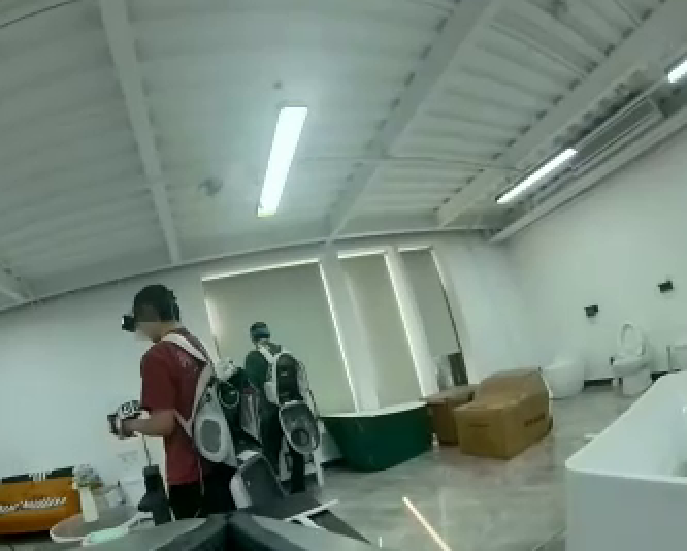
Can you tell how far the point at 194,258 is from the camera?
11.0 feet

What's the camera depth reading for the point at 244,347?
11.4 feet

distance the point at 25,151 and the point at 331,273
11.5 feet

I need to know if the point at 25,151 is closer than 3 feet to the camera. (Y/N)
N

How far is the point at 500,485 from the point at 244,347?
9.5 feet

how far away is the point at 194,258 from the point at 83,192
5.0 feet

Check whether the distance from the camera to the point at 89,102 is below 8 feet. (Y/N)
Y

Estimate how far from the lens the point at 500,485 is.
6.7 feet

